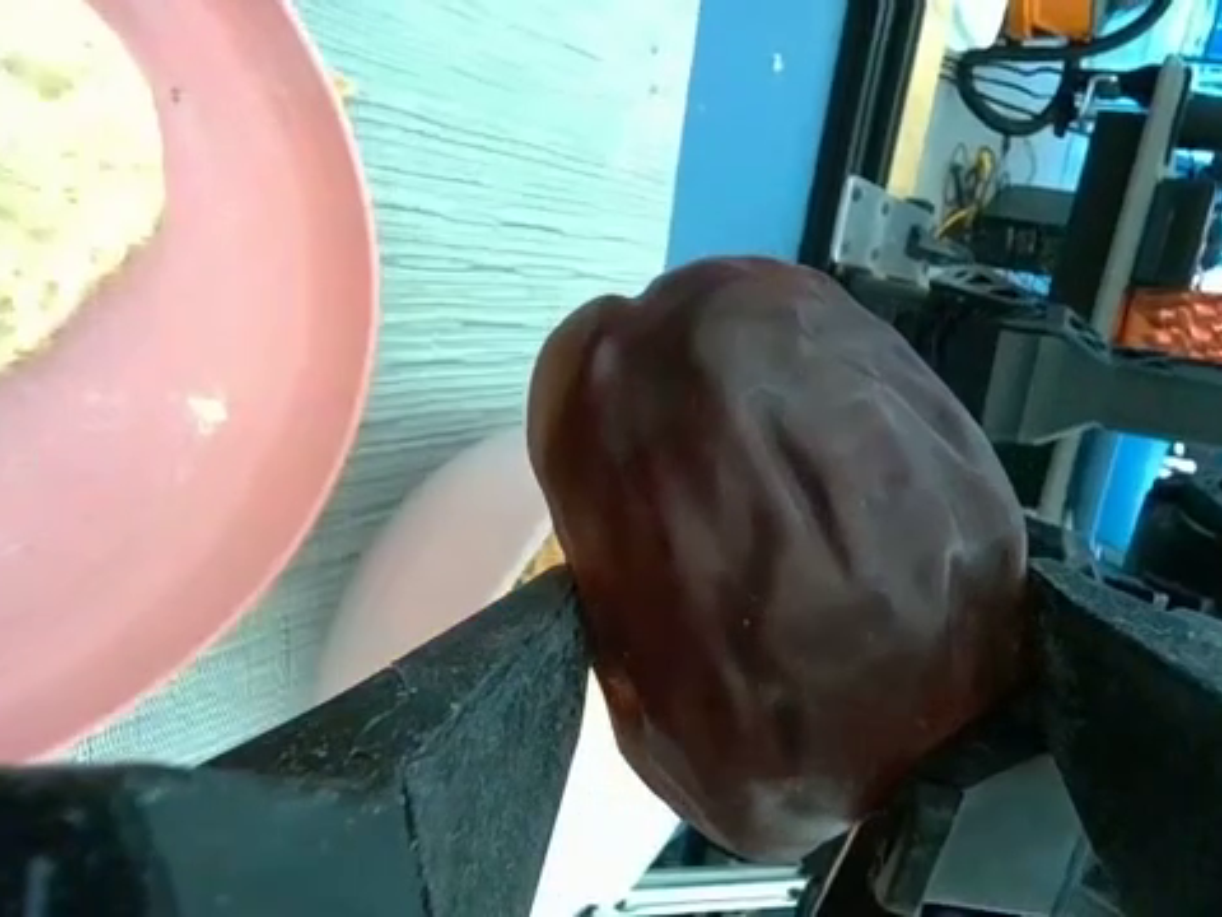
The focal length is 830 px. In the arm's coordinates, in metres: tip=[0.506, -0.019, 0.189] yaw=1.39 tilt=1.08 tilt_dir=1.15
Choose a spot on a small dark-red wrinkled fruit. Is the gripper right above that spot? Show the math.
Small dark-red wrinkled fruit: pixel (780, 495)
Where the gripper would land: (82, 351)
Gap right in the picture: about -0.007 m (as if seen from straight overhead; perspective puts the point's pixel right of the landing spot)
Gap up in the picture: about 0.023 m (as if seen from straight overhead; perspective puts the point's pixel below the landing spot)
Picture right, in the arm's axes = (cos(yaw), sin(yaw)) = (cos(1.39), sin(1.39)) = (0.180, 0.984)
Picture up, in the arm's axes = (-sin(yaw), cos(yaw)) = (-0.984, 0.180)
Move = gap right * picture right + gap up * picture up = -0.007 * (0.180, 0.984) + 0.023 * (-0.984, 0.180) = (-0.024, -0.003) m
Target = tip + move = (0.506, -0.019) + (-0.024, -0.003) = (0.482, -0.022) m
Length of the move = sqrt((-0.024)^2 + (-0.003)^2) = 0.024 m
Lined up (within 0.02 m)? 0.024 >= 0.02, so no
